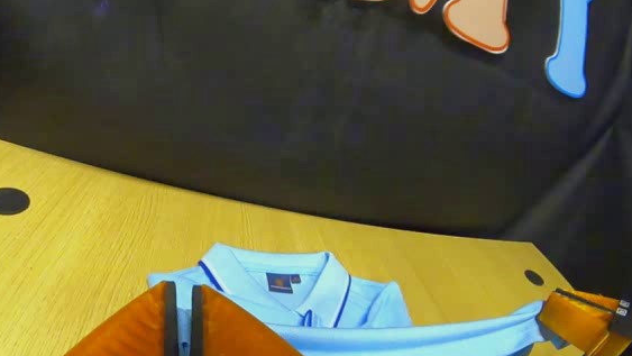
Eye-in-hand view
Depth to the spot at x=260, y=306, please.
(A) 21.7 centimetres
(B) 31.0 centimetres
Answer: (B) 31.0 centimetres
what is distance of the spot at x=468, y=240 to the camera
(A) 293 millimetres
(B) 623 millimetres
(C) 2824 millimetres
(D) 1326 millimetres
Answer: (B) 623 millimetres
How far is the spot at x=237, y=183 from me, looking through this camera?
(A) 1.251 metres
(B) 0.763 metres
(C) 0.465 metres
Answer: (C) 0.465 metres
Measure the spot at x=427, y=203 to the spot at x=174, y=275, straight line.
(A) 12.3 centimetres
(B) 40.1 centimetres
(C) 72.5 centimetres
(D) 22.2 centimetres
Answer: (B) 40.1 centimetres
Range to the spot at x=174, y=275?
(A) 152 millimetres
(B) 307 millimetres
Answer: (B) 307 millimetres
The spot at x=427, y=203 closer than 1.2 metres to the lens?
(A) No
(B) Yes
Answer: (B) Yes
